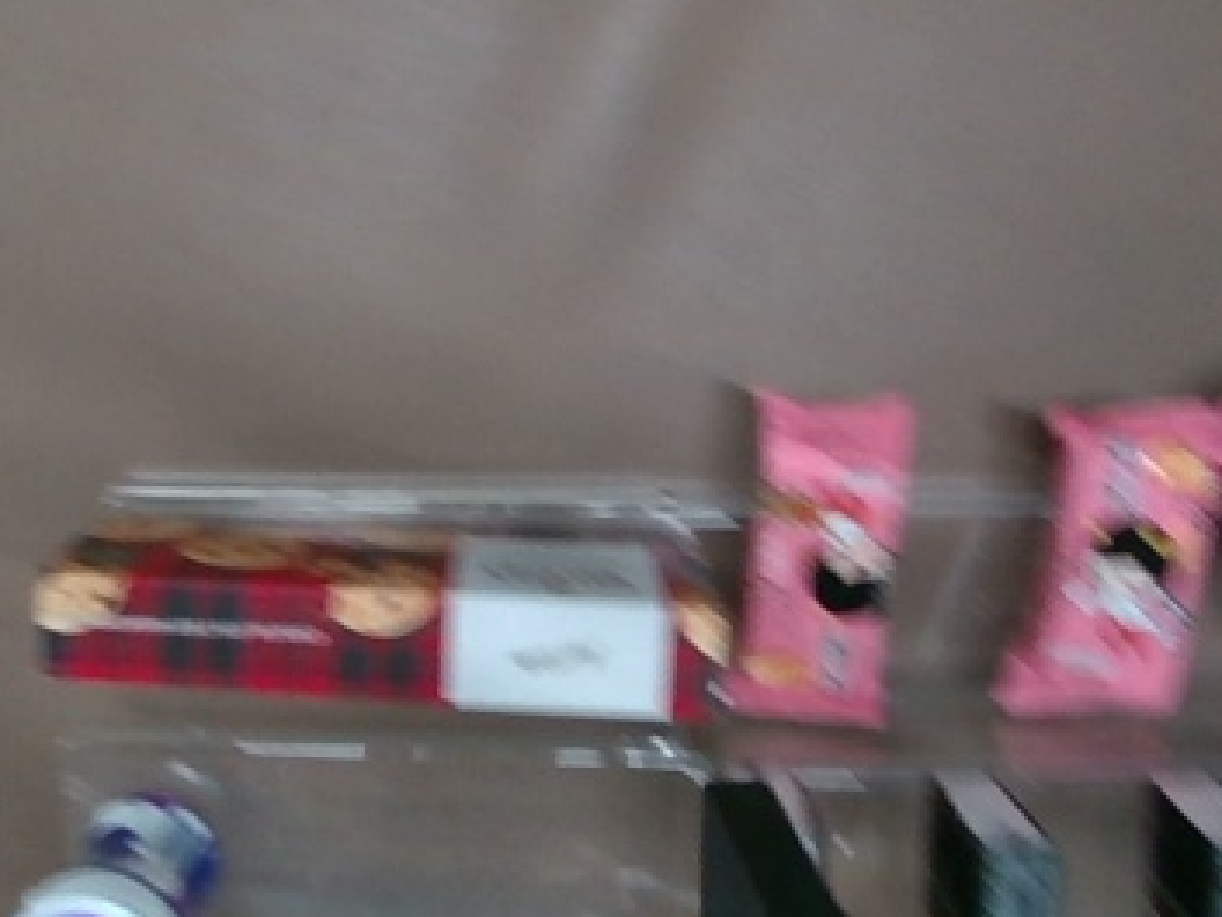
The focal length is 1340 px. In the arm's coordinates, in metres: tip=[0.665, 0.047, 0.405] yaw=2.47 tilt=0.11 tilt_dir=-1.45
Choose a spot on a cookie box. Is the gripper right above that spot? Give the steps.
Cookie box: at (369, 616)
Where the gripper would land: (474, 413)
Gap right in the picture ≈ -0.033 m
Gap up in the picture ≈ -0.058 m
Picture right, in the arm's axes = (cos(yaw), sin(yaw)) = (cos(2.47), sin(2.47)) = (-0.783, 0.622)
Picture up, in the arm's axes = (-sin(yaw), cos(yaw)) = (-0.622, -0.783)
Move = gap right × picture right + gap up × picture up = -0.033 × (-0.783, 0.622) + (-0.058) × (-0.622, -0.783) = (0.062, 0.025) m
Goal = tip + move = (0.665, 0.047) + (0.062, 0.025) = (0.727, 0.072) m
Distance to move = √(0.062² + 0.025²) = 0.067 m
Lined up (within 0.02 m)? 0.067 ≥ 0.02, so no
